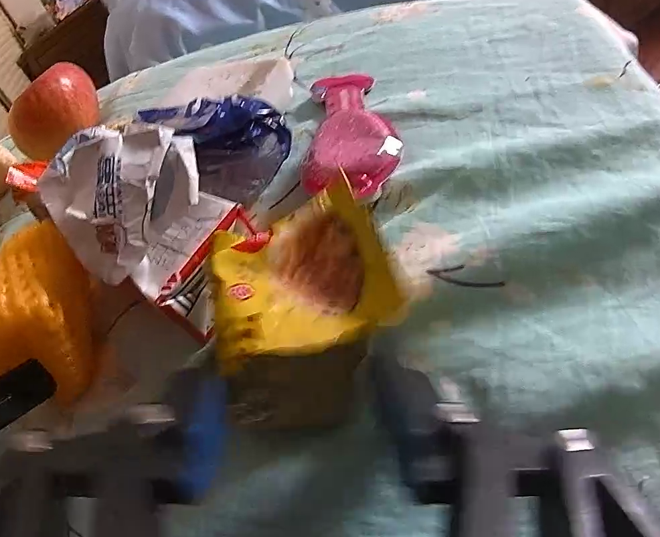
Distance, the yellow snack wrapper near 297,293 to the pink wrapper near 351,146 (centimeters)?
8.7
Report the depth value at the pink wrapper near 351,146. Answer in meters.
0.166
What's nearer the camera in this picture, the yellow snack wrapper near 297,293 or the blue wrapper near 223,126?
yellow snack wrapper
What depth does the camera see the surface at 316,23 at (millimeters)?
280
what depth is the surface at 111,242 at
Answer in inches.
4.9
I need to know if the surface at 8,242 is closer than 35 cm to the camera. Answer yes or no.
yes
